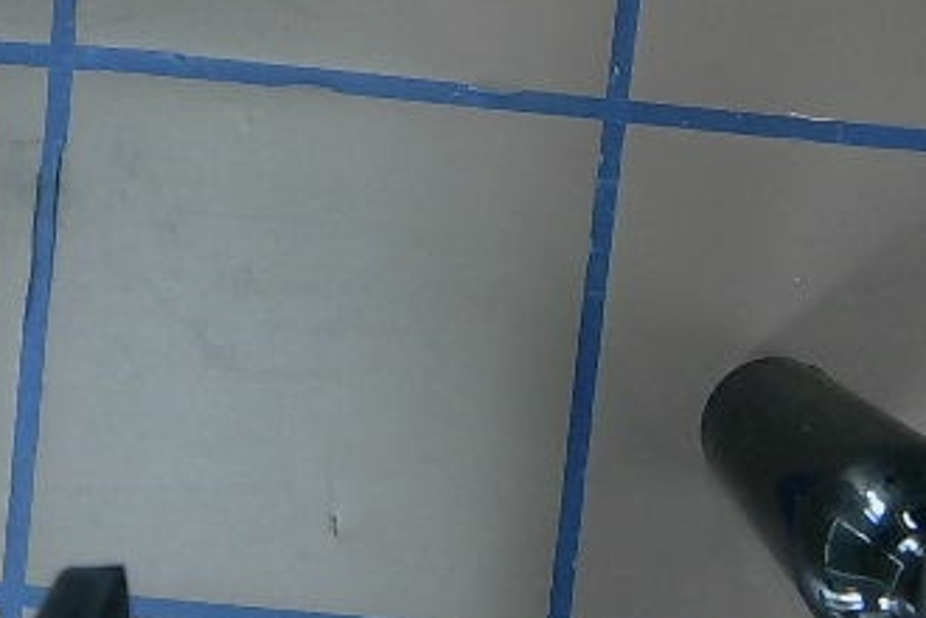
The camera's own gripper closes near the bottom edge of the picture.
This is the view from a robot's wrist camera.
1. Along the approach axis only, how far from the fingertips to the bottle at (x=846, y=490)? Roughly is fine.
25 cm
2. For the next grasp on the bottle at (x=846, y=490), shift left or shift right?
right
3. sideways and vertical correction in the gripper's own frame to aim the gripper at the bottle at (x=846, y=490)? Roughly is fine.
right: 13 cm, then down: 9 cm
